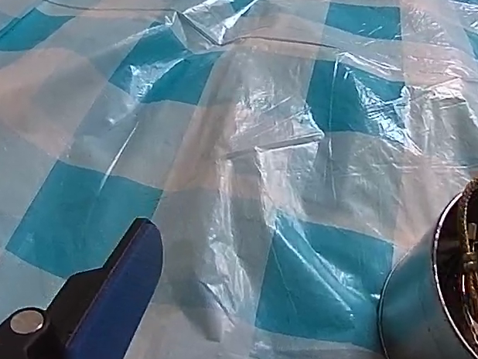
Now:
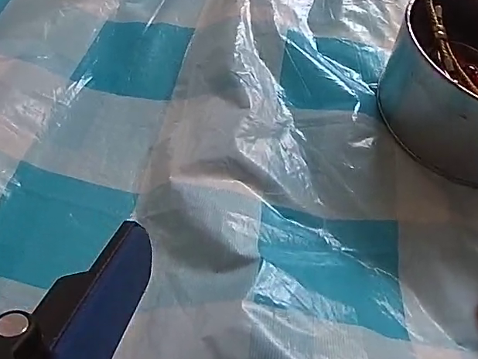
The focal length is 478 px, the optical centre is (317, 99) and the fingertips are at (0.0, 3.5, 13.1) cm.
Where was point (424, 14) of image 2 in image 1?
[453, 231]
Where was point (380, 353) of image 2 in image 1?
out of view
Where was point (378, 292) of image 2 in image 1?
out of view
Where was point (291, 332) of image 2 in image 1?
out of view
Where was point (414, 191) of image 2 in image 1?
out of view
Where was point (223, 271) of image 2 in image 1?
out of view
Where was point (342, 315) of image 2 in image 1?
out of view
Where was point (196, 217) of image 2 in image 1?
out of view
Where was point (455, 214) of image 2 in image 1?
out of view
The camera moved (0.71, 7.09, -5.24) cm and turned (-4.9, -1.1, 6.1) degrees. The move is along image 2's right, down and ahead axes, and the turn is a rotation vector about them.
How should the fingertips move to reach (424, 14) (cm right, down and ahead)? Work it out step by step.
Match in image 1: (453, 231)
Lens distortion: noticeable, but triangulation still works here
Without the rotation = (453, 231) rotated by (4.9, 1.1, -6.1) degrees = (471, 173)
Parallax in y = 173 - 14 = 159 px
Pixels from centre = 173 - 99 = 74 px
Depth = (focal length * move down - pixels from centre * move ahead) / parallax = (478 * 7.09 - 74 * (-5.24)) / 159 = (3389.02 - (-387.76)) / 159 = 3776.78 / 159 = 23.8 cm
Right of the camera ~ 5.5 cm
Down from the camera ~ -4.4 cm
From the fingertips = (right, down, depth) - fingertips = (5.5, -4.4, 23.8) - (0.0, 3.5, 13.1) = (5.5, -7.9, 10.7) cm
Between the fingers? no
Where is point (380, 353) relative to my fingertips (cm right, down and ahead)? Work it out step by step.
Match in image 1: out of view, so can't triangulate
Depth ~ 13.5 cm
Right of the camera ~ 2.0 cm
Down from the camera ~ 8.0 cm
From the fingertips = (right, down, depth) - fingertips = (2.0, 8.0, 13.5) - (0.0, 3.5, 13.1) = (2.0, 4.5, 0.4) cm
Between the fingers? no
